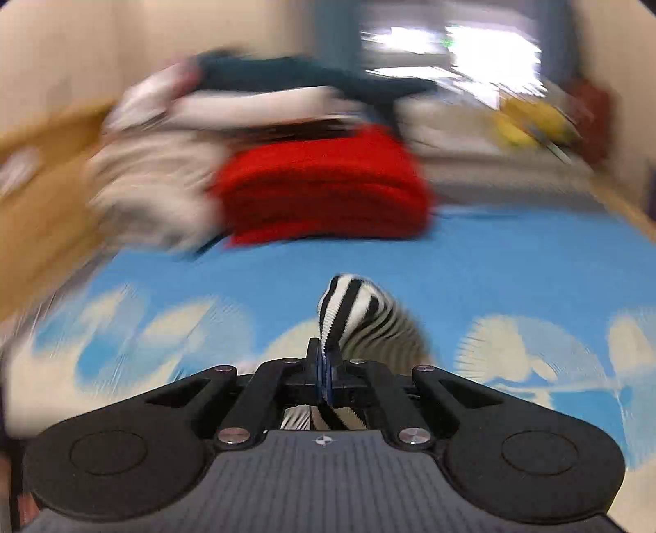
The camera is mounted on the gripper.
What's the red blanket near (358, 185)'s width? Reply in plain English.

In reality, the red blanket near (358, 185) is 25.1 cm wide.

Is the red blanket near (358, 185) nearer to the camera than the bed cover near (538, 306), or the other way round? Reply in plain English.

Out of the bed cover near (538, 306) and the red blanket near (358, 185), closest to the camera is the bed cover.

